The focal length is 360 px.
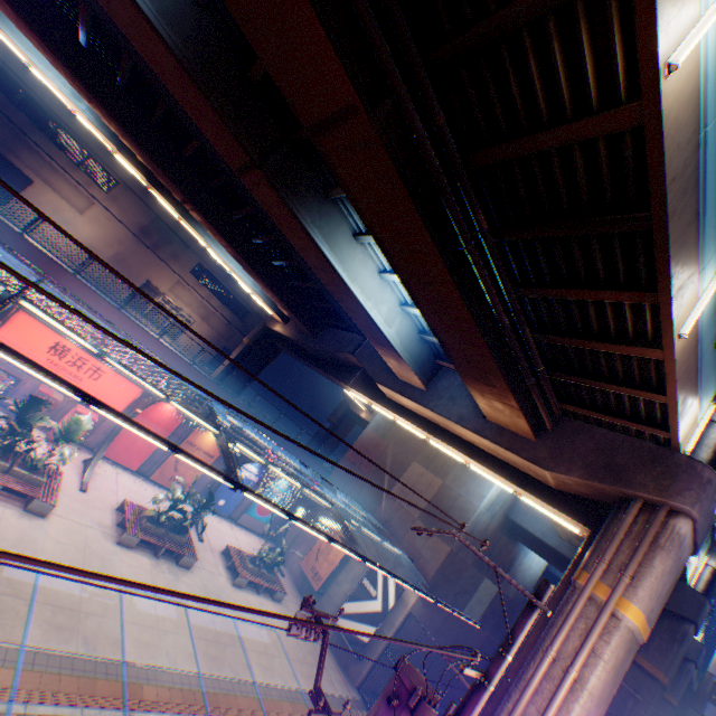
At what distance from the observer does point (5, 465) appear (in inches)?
525

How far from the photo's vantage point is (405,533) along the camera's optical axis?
23703 millimetres

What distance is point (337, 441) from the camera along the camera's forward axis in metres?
41.9

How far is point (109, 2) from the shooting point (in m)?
8.92

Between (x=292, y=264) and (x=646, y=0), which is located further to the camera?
(x=292, y=264)

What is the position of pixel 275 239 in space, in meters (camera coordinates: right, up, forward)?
(-4.45, 6.39, 19.39)

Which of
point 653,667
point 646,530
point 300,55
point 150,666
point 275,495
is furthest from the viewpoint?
point 275,495

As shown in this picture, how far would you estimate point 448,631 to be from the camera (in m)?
24.2

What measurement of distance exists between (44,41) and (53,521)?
773 inches

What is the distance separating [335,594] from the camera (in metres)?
23.7

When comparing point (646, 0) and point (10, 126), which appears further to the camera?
point (10, 126)

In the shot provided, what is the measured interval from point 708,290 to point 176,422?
24482 millimetres

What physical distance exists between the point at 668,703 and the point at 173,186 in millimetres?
45756

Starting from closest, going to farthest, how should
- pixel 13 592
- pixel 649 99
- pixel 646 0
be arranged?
1. pixel 646 0
2. pixel 649 99
3. pixel 13 592

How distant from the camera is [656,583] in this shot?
927 cm

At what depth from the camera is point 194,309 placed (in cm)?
4078

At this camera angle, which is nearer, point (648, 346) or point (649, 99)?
point (649, 99)

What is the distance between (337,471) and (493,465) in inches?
731

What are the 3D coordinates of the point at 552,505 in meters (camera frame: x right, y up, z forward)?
(6.61, -5.01, 12.20)

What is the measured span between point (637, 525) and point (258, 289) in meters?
25.8

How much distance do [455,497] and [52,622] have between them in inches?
791

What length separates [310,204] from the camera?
37.8ft

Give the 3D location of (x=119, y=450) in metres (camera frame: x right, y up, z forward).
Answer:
(-13.98, -5.40, 20.95)
